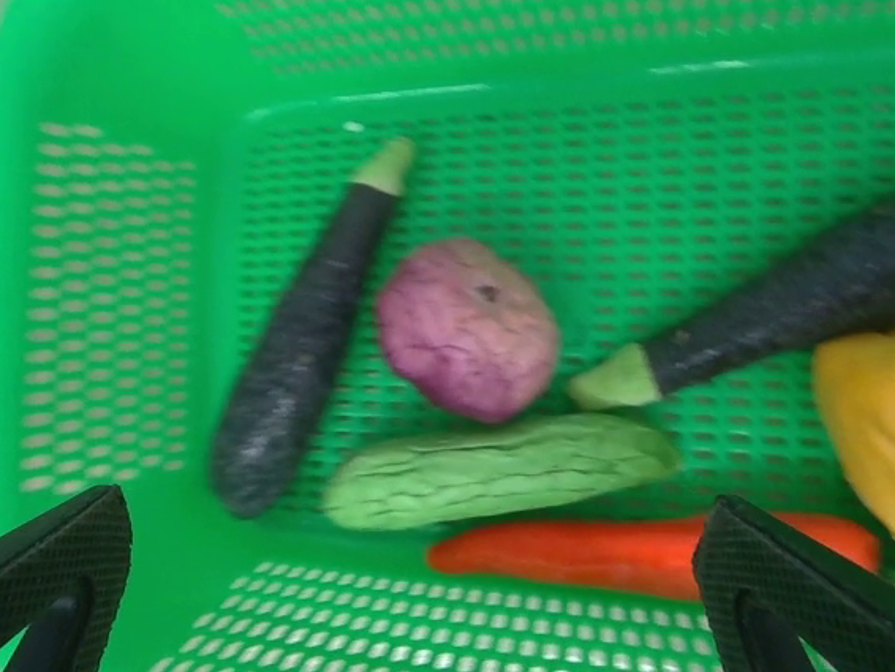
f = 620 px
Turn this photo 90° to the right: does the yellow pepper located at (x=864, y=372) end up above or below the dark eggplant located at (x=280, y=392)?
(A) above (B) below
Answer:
B
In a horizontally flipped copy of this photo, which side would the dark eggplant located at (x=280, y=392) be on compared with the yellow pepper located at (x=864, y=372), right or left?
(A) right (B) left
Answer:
A
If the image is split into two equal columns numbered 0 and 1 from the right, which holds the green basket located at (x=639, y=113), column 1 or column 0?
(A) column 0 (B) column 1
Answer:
A
